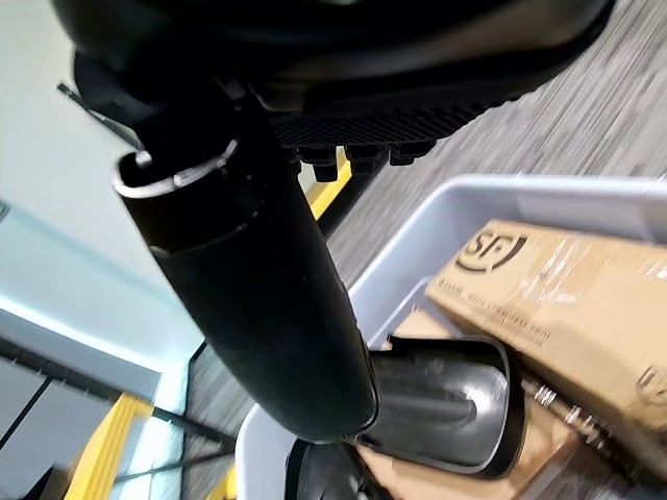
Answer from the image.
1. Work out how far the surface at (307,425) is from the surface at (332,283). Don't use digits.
Forty-four millimetres.
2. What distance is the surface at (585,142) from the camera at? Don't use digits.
Nine hundred eleven millimetres.
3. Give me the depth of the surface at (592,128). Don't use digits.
Nine hundred seventeen millimetres.
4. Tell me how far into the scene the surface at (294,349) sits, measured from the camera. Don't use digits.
Seventy-five millimetres.
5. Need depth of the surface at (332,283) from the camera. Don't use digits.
Seventy-eight millimetres.
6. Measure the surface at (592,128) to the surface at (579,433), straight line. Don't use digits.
One thousand eighteen millimetres.
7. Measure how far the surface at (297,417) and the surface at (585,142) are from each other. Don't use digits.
One thousand one hundred seventy-five millimetres.
